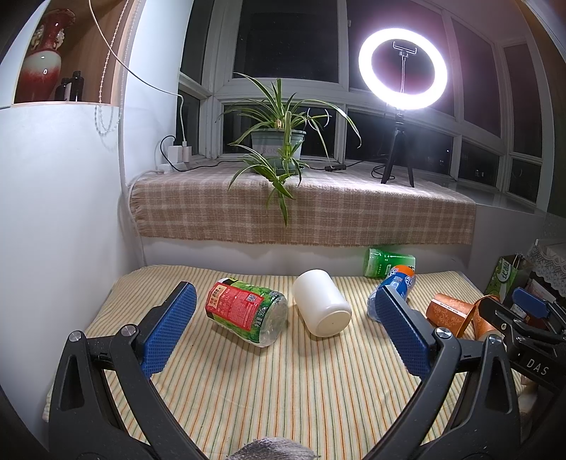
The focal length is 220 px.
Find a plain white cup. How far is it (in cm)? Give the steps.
Pixel: (321, 301)
Opposite edges: (301, 317), (339, 290)
Size in pixels = √((339 - 301)² + (317 - 290)²) = 47 px
Actual size ≈ 6.8 cm
Depth = focal length · actual size / size in pixels = 220 · 6.8 / 47 = 31.8 cm
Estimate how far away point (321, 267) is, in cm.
49.3
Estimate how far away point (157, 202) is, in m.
0.431
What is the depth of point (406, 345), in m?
0.068
